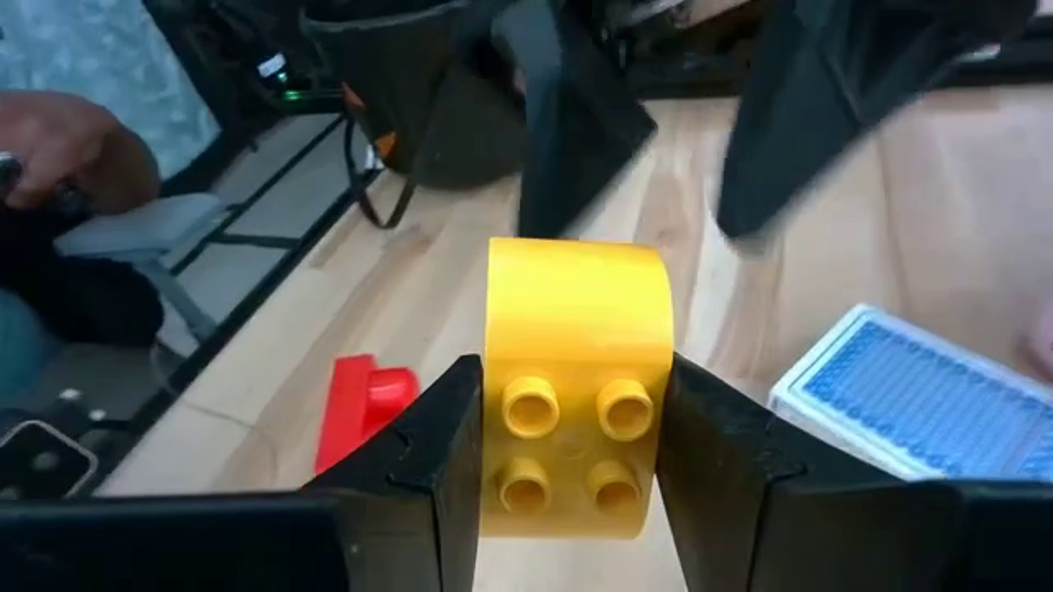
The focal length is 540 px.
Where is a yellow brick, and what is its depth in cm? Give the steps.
Position in the image: (579, 298)
Edges: (572, 536), (582, 242)
Size in the image = √((582 − 572)² + (536 − 242)²) = 294 px
True size ≈ 5.5 cm
Depth = focal length × true size ÷ size in the image = 540 × 5.5 ÷ 294 = 10.1 cm
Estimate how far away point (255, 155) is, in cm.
277.6
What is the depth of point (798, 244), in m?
0.30
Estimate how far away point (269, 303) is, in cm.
36.4
